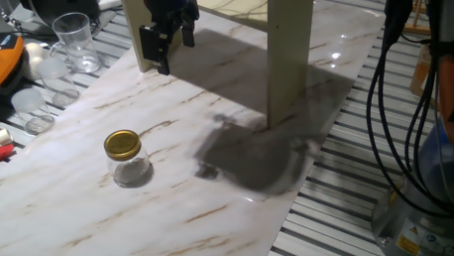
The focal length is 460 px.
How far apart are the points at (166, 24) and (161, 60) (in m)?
0.061
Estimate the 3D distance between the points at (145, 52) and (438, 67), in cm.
45.5
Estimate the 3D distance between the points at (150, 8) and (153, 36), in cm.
4.6
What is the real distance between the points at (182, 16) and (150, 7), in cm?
6.6
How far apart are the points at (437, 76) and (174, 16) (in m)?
0.440
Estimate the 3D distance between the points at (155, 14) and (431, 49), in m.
0.425
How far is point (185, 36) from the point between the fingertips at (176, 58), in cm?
4.7
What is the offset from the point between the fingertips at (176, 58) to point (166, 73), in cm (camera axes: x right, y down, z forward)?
-1.5, 3.5, -3.2
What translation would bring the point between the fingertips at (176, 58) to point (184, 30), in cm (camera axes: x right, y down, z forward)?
1.5, -5.1, 0.1
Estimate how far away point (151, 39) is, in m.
0.733
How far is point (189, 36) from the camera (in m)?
0.847
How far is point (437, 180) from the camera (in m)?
0.672
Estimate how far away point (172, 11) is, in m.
0.730
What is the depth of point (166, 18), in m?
0.748
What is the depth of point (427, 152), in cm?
69.1
